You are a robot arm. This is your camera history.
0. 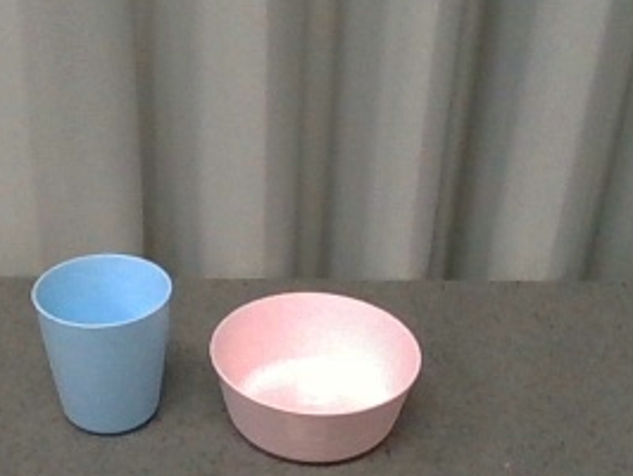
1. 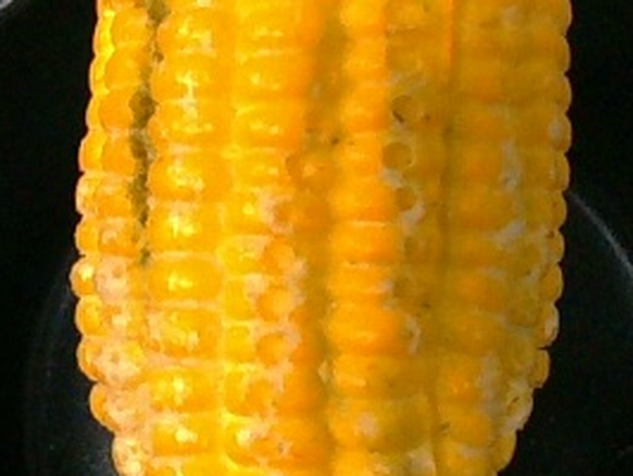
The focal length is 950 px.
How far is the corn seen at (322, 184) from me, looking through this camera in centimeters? 8.0 cm.
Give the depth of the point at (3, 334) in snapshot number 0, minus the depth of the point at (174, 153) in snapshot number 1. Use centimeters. 53.6 cm.
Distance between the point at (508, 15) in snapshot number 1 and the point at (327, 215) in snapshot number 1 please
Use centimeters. 2.5 cm.
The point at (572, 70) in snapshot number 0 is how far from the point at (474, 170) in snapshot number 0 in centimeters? 10.2 cm.
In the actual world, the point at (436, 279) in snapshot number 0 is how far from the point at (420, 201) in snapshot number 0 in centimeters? 6.3 cm.
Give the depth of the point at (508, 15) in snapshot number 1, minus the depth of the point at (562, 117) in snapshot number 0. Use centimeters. -59.9 cm.
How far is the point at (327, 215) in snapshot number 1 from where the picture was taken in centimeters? 8.0 cm.
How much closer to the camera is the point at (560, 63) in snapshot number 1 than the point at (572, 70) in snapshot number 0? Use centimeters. 57.6 cm.
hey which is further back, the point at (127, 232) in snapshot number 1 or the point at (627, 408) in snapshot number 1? The point at (627, 408) in snapshot number 1.
